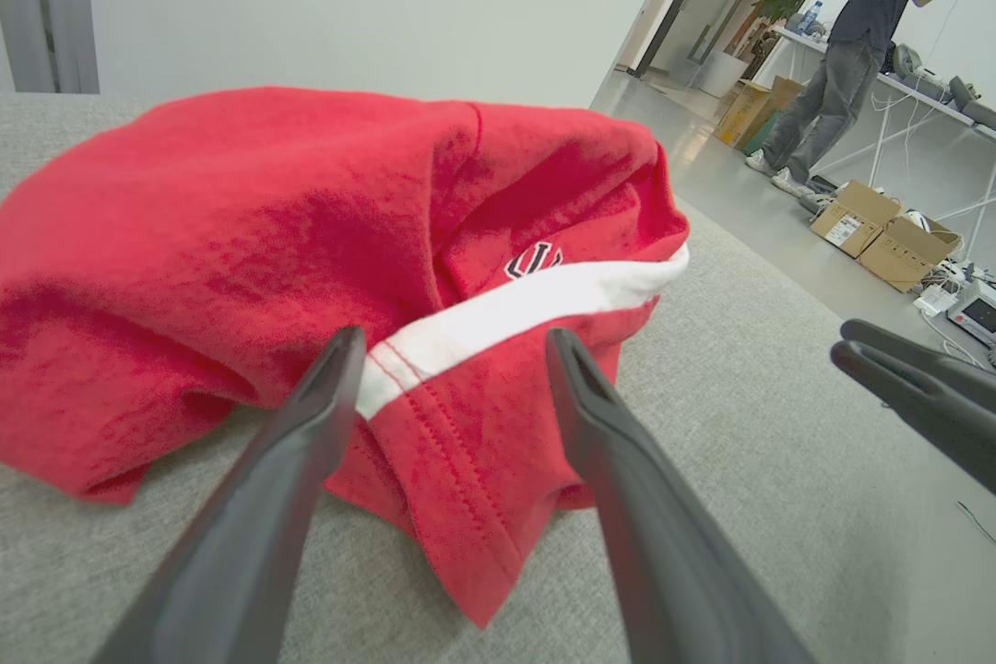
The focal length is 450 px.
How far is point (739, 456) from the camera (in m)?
0.207
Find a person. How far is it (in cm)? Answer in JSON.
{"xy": [836, 82], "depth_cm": 219.4}
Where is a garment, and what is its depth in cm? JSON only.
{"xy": [265, 249], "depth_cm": 8.8}
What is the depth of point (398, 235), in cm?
9.7
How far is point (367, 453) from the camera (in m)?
0.114
